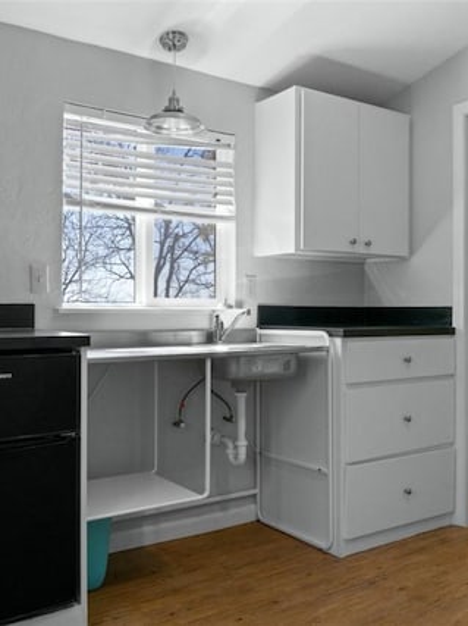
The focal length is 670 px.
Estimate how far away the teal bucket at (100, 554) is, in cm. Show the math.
Edge pixels: (99, 519), (97, 589)
Actual size ≈ 26.2 cm
Size in the image = √((99 - 97)² + (589 - 519)²) = 70 px
Depth = focal length × actual size / size in the image = 670 × 26.2 / 70 = 250.8 cm
